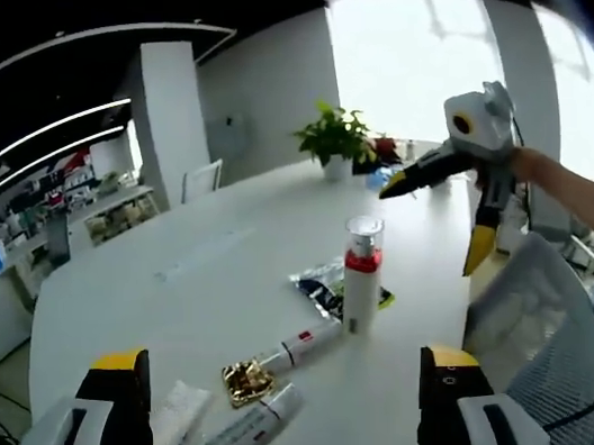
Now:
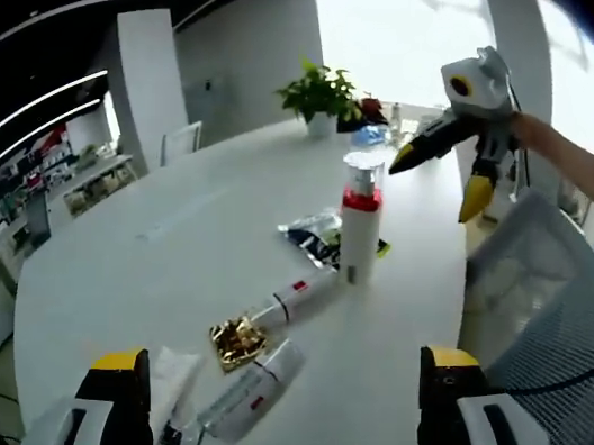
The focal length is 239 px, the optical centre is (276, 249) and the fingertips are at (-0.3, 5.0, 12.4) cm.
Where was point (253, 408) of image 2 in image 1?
[256, 440]
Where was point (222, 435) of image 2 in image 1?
out of view
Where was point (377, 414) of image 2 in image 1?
out of view
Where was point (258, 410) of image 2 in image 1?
[260, 442]
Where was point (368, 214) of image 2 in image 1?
[368, 274]
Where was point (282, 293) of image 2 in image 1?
[289, 342]
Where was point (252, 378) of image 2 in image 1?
[256, 415]
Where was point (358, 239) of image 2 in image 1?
[359, 296]
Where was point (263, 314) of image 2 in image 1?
[270, 360]
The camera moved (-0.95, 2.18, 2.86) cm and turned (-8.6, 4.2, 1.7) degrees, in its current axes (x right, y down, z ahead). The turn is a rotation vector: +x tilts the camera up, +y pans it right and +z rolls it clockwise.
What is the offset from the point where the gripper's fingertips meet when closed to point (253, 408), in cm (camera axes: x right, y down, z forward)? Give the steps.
Same point in image 1: (256, 440)
Lens distortion: too large to triangulate
Depth by eye ≈ 17.5 cm
Right of the camera ≈ -2.0 cm
Down from the camera ≈ 14.0 cm
From the fingertips = (right, down, depth) - fingertips = (-2.0, 14.0, 17.5) - (-0.3, 5.0, 12.4) = (-1.7, 9.0, 5.1) cm
Would closing now pinch that exact spot? no
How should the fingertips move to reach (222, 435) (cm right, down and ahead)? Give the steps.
Same point in image 1: out of view, so can't triangulate
Depth by eye ≈ 15.1 cm
Right of the camera ≈ -4.5 cm
Down from the camera ≈ 15.6 cm
From the fingertips = (right, down, depth) - fingertips = (-4.5, 15.6, 15.1) - (-0.3, 5.0, 12.4) = (-4.2, 10.6, 2.7) cm
Would closing now pinch that exact spot? no
